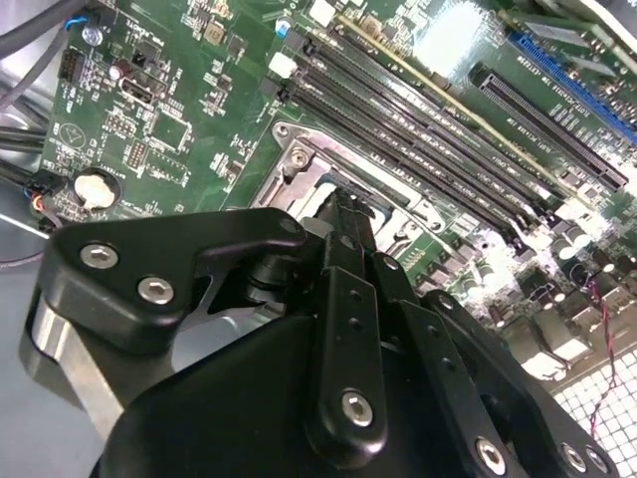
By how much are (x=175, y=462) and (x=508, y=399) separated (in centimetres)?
7.7

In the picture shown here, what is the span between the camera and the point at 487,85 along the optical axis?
0.522 feet

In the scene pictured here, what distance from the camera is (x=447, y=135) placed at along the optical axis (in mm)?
180

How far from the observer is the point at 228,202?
20.7cm

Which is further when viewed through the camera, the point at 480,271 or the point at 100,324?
the point at 480,271

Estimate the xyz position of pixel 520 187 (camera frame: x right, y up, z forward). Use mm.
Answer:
(99, 24, 190)

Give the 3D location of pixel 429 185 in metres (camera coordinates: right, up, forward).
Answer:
(0.056, 0.025, 0.195)

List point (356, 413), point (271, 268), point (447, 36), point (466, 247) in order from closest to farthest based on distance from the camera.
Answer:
point (356, 413) < point (271, 268) < point (447, 36) < point (466, 247)

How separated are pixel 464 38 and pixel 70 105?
17.6cm

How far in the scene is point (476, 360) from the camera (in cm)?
10.1

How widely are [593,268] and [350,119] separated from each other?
0.528ft

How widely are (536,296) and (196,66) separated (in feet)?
0.700

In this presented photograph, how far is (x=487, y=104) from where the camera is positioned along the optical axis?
0.567 feet

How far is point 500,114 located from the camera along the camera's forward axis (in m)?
0.175

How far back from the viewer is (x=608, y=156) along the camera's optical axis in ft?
0.603

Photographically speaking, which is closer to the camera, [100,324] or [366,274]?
[100,324]

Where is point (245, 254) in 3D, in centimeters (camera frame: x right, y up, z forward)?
(-1.7, -0.4, 9.7)

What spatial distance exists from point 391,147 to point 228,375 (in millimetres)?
144

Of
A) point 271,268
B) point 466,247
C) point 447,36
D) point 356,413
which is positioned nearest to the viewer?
point 356,413

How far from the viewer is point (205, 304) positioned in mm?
94

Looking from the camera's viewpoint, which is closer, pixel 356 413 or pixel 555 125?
pixel 356 413

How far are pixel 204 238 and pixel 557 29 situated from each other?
0.371ft

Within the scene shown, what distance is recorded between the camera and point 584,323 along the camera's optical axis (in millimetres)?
225
